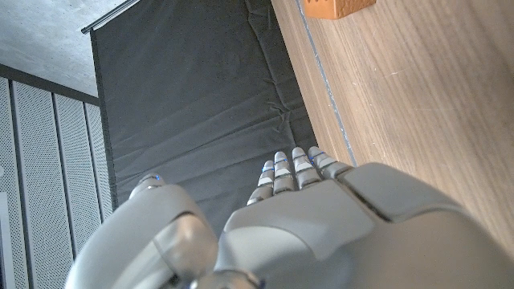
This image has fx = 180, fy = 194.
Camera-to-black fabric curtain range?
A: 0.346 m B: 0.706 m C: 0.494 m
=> B
